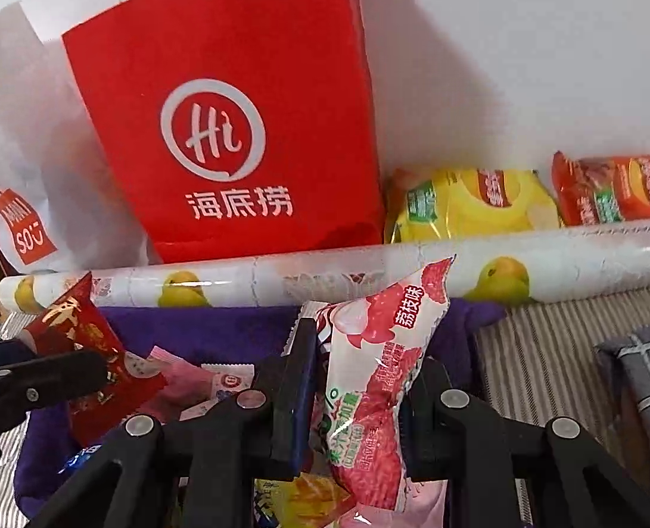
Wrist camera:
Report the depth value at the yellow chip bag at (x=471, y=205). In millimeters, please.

301 mm

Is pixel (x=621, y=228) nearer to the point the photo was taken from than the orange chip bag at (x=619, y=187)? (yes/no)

yes

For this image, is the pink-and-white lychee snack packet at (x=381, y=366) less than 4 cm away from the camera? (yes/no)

no

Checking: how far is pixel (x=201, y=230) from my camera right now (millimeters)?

315 mm

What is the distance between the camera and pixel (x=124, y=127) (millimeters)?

245 mm

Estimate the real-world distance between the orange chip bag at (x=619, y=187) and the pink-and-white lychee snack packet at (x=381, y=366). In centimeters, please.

36 cm

